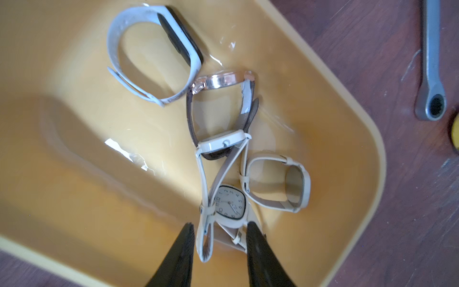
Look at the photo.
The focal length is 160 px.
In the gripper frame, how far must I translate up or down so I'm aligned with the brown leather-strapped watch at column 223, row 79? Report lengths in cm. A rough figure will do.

up 7 centimeters

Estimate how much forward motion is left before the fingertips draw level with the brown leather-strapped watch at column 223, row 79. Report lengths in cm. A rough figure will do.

6 centimeters

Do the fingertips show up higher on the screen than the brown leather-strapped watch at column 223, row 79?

no

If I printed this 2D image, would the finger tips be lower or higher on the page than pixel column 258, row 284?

higher

